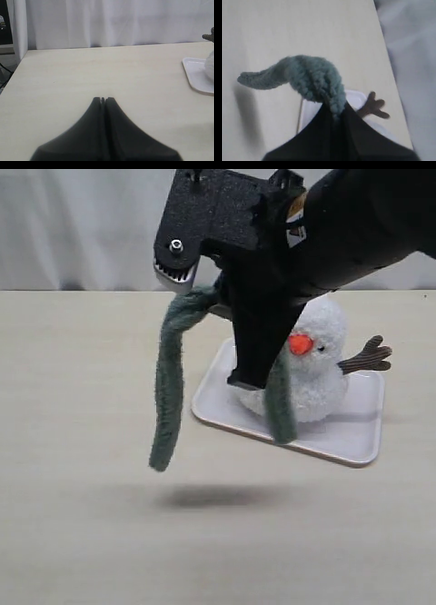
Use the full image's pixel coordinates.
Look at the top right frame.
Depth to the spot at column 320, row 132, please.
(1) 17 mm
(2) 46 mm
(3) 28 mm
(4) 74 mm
4
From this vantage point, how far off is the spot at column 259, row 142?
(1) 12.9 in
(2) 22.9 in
1
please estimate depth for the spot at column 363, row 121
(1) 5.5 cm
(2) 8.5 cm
2
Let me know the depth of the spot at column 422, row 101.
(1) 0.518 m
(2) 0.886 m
1
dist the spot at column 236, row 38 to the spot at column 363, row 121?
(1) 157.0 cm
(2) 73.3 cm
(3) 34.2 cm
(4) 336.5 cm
3
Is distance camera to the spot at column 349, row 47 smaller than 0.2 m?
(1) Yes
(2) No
2
